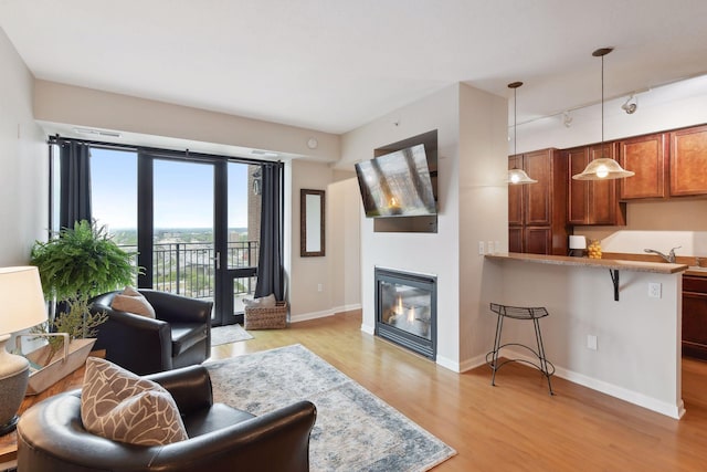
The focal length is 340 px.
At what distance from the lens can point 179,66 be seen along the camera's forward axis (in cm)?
293

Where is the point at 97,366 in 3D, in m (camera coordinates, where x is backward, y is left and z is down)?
(-1.27, 0.96, 0.49)

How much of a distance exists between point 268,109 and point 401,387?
3341 millimetres

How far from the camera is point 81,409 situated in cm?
121

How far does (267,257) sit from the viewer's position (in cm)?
493

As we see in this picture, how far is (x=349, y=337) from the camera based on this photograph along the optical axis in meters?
4.29

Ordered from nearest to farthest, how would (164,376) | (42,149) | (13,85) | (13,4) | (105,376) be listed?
1. (105,376)
2. (164,376)
3. (13,4)
4. (13,85)
5. (42,149)

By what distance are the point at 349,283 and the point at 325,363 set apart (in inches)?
93.3

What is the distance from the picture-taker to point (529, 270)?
3387 mm

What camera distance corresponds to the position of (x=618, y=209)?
4414 millimetres

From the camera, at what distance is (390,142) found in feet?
13.4

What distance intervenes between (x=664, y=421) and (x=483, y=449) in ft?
4.69

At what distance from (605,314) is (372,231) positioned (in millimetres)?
2560

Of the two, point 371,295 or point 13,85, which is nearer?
point 13,85

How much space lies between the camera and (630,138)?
4277mm

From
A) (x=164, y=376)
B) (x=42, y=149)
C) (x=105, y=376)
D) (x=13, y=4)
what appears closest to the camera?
(x=105, y=376)

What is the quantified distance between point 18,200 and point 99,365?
2343 mm

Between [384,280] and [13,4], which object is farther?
[384,280]

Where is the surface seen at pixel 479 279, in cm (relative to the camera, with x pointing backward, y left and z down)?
(-341, -129, 44)

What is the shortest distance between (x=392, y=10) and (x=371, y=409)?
2796mm

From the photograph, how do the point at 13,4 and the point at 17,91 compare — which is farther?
the point at 17,91

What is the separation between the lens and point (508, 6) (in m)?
2.11

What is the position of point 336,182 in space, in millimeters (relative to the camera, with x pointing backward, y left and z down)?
(-5457, 278, -862)
